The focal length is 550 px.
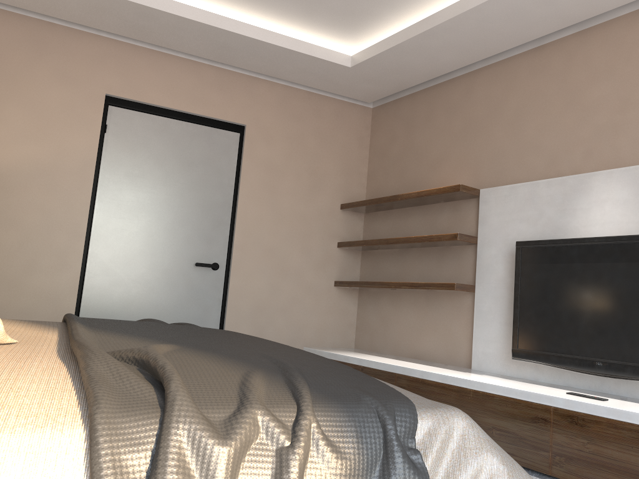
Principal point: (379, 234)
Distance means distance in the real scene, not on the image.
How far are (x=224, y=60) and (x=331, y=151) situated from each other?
1109 mm

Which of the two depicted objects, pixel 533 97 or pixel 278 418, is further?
pixel 533 97

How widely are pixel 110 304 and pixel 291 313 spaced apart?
1.30 metres

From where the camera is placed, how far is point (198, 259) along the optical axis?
411cm

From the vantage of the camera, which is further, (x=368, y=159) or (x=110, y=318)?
(x=368, y=159)

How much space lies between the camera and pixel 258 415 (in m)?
0.87

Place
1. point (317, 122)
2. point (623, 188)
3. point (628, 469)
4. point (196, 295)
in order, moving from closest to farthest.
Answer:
point (628, 469) → point (623, 188) → point (196, 295) → point (317, 122)

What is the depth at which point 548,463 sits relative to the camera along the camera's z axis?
262 cm

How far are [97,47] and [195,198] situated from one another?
1229 mm

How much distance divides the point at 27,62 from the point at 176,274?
5.60ft

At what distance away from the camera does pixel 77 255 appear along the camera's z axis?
3681 millimetres

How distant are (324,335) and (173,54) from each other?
246 cm

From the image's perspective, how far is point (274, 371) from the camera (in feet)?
3.59

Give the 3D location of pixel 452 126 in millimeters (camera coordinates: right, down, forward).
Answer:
(538, -797, 4083)

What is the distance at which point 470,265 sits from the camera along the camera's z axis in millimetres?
3761

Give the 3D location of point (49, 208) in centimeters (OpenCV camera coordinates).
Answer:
(-218, -17, 363)

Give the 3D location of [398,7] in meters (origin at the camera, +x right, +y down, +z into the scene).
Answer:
(0.12, -1.47, 3.56)

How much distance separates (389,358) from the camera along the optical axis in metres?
3.97

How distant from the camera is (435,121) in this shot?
13.9 feet

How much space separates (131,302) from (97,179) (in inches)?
35.0

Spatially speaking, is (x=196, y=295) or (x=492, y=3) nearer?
(x=492, y=3)

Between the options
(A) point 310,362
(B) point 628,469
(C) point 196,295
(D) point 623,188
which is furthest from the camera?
(C) point 196,295

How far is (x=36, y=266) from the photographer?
11.7ft
